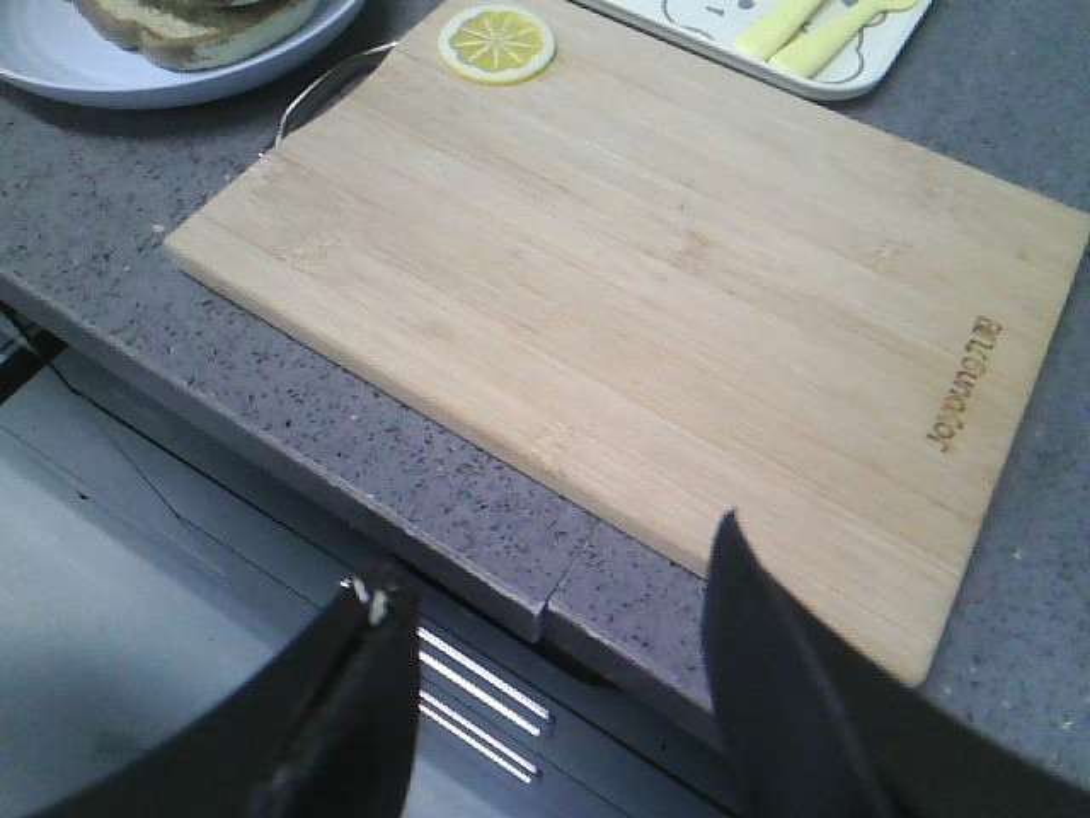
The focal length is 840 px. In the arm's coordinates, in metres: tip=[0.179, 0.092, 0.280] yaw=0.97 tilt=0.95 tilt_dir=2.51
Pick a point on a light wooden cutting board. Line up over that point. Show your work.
Light wooden cutting board: pixel (690, 293)
Spot straight below the gripper: (544, 800)
Error right in the image ≈ 0.063 m
Error up in the image ≈ 0.186 m
Image right, in the arm's axes = (cos(yaw), sin(yaw)) = (cos(0.97), sin(0.97)) = (0.565, 0.825)
Image up, in the arm's axes = (-sin(yaw), cos(yaw)) = (-0.825, 0.565)
Move = error right · image right + error up · image up = 0.063 · (0.565, 0.825) + 0.186 · (-0.825, 0.565) = (-0.118, 0.157) m
Target = tip + move = (0.179, 0.092) + (-0.118, 0.157) = (0.061, 0.249) m
Distance to move = √((-0.118)² + 0.157²) = 0.196 m
Lined up before moving (within 0.02 m)? 0.196 ≥ 0.02, so no
